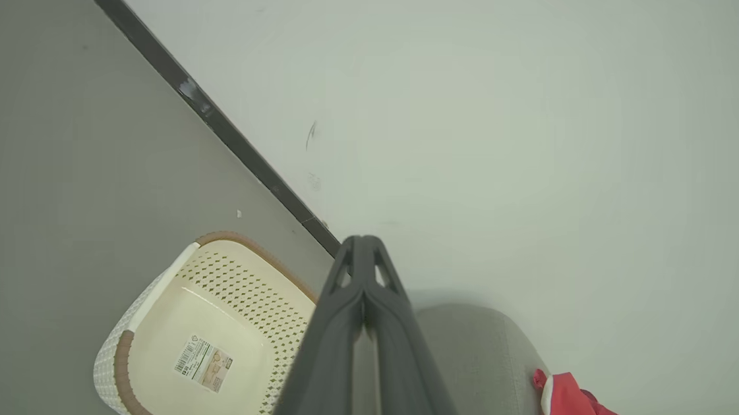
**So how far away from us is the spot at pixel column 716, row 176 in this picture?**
~50.2 cm

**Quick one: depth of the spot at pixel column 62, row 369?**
~34.1 cm

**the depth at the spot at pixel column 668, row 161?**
~50.7 cm

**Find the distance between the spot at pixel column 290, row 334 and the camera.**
~53.8 cm

